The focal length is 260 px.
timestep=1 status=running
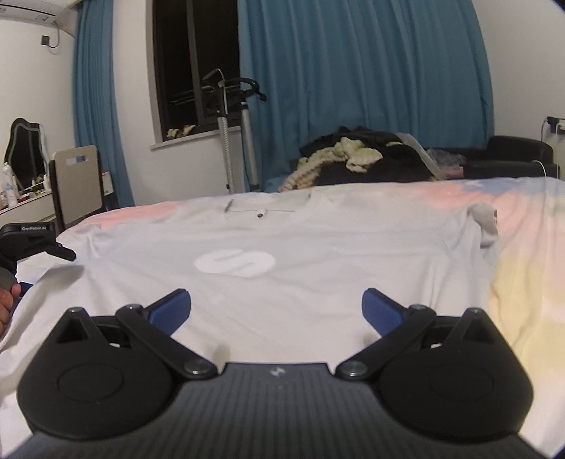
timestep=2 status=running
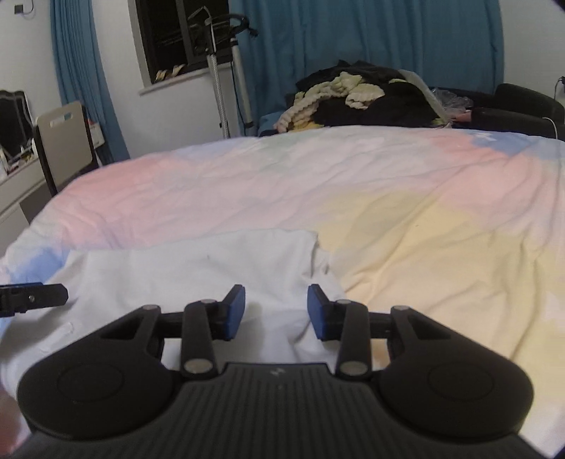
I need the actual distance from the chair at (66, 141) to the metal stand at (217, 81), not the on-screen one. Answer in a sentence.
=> In the real scene, the chair at (66, 141) and the metal stand at (217, 81) are separated by 0.8 metres, point to point.
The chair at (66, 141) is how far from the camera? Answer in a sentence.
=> In this image, the depth of the chair at (66, 141) is roughly 0.9 metres.
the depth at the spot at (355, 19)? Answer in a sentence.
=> Measured from the camera, the spot at (355, 19) is 1.1 metres away.
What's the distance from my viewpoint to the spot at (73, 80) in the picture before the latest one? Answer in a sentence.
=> Measured from the camera, the spot at (73, 80) in the picture before the latest one is 1.3 metres away.
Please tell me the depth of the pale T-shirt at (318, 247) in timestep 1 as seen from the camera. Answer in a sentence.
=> The depth of the pale T-shirt at (318, 247) in timestep 1 is 0.3 metres.
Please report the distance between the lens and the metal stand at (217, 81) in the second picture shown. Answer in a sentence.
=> The z-distance from the camera to the metal stand at (217, 81) in the second picture shown is 1.0 metres.
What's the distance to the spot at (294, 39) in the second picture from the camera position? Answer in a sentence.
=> The spot at (294, 39) in the second picture sits 1.2 metres from the camera.
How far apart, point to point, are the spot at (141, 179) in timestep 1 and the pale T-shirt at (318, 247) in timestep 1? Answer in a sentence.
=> Measured point to point, the spot at (141, 179) in timestep 1 and the pale T-shirt at (318, 247) in timestep 1 are 1.8 metres apart.
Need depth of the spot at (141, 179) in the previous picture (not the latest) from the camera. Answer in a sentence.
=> Along the camera's viewing axis, the spot at (141, 179) in the previous picture (not the latest) is 1.7 metres out.
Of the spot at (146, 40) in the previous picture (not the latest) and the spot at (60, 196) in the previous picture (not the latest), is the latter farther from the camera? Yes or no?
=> No.
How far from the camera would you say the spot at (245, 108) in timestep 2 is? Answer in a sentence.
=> The depth at the spot at (245, 108) in timestep 2 is 1.1 metres.
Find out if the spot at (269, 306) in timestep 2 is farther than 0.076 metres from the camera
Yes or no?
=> Yes.
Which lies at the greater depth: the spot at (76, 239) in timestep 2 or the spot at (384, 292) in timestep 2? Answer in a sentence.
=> Seen from the camera, of the spot at (76, 239) in timestep 2 and the spot at (384, 292) in timestep 2 the further one is the spot at (76, 239) in timestep 2.
